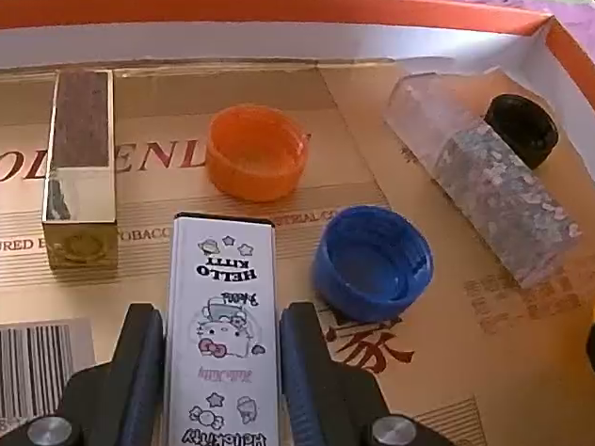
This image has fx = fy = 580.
If the blue cap at (373, 262) shifted slightly right in the frame, would the horizontal distance between the blue cap at (373, 262) and the black cap at (519, 124) shrink? yes
Would the gold box at (81, 182) mostly fit inside a crop of the image's right half? no
